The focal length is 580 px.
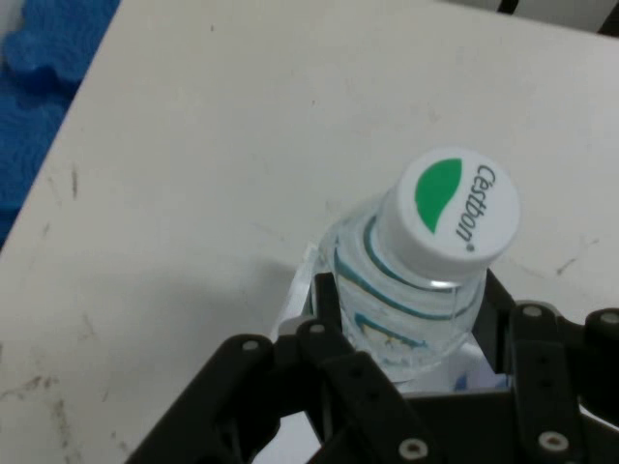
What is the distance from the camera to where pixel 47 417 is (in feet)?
1.40

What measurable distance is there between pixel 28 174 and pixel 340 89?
0.30m

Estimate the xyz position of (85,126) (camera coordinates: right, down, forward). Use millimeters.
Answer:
(-201, -94, 528)

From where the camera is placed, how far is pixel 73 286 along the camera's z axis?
466mm

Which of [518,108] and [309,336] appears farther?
[518,108]

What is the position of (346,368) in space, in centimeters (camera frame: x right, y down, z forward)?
(0.7, 2.8, 11.8)

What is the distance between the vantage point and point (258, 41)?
57.9 centimetres

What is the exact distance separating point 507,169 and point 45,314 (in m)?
0.41

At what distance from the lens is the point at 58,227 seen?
0.49 m

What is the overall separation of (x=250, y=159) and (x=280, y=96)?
0.07 m

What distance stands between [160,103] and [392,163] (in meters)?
0.22

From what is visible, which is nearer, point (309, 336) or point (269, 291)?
point (309, 336)

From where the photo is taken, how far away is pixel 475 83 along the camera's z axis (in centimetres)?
56.5

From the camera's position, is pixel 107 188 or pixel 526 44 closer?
pixel 107 188

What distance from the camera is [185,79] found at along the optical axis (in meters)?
0.56

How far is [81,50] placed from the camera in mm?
620

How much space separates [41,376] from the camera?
0.44 m
